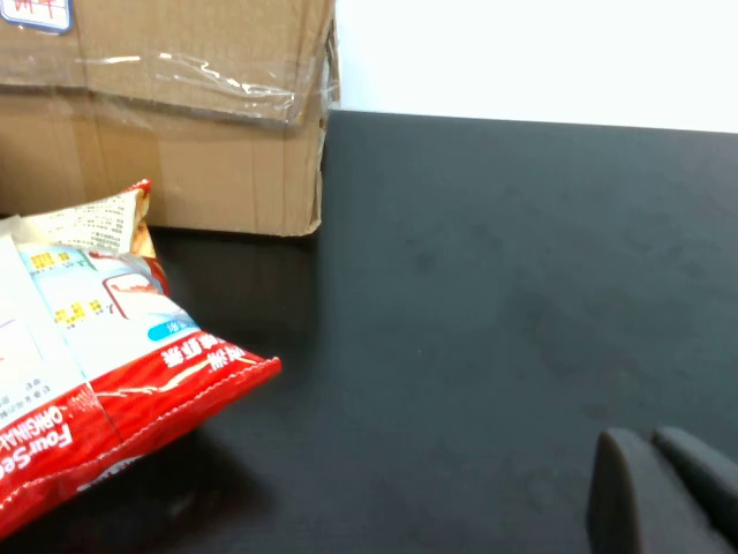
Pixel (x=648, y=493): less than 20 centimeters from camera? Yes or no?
yes
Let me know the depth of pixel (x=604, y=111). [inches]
approx. 25.7 inches
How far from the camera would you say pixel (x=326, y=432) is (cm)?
approx. 34.2 centimeters
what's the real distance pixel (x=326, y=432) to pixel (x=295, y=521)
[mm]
approx. 50 millimeters
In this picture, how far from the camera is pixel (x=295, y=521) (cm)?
approx. 30.4 centimeters
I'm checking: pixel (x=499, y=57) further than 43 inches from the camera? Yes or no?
no
